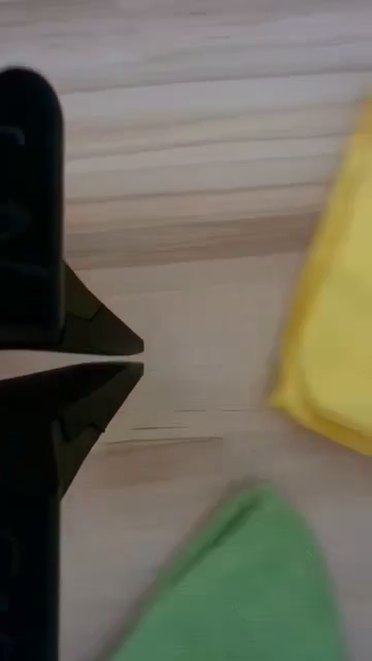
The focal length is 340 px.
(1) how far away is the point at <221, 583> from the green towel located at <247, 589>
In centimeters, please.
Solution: 1.3 centimetres
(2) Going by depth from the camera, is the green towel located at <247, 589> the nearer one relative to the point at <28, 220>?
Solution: Nope
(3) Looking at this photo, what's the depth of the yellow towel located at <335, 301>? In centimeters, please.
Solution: 20.1 centimetres
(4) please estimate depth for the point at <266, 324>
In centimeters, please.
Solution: 20.0 centimetres
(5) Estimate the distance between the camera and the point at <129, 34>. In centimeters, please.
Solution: 24.2 centimetres
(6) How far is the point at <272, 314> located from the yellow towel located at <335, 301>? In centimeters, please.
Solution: 3.9 centimetres
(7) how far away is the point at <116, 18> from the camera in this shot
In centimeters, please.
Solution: 24.5 centimetres
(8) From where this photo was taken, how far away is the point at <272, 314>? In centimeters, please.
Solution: 20.1 centimetres
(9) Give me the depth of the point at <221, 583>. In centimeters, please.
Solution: 16.7 centimetres
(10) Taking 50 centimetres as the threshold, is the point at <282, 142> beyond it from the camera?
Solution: Nope
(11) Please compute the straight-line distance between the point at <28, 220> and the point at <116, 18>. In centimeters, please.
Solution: 30.8 centimetres
